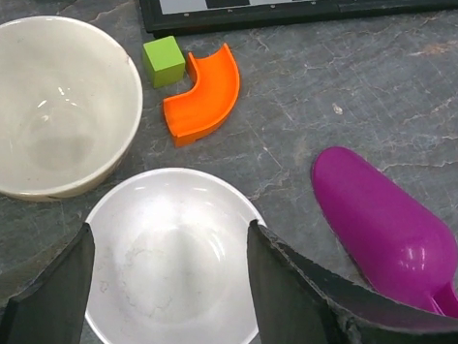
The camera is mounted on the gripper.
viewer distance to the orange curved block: 30.3 cm
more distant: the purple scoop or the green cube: the green cube
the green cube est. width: 2.8 cm
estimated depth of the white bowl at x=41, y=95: 29.1 cm
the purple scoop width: 6.0 cm
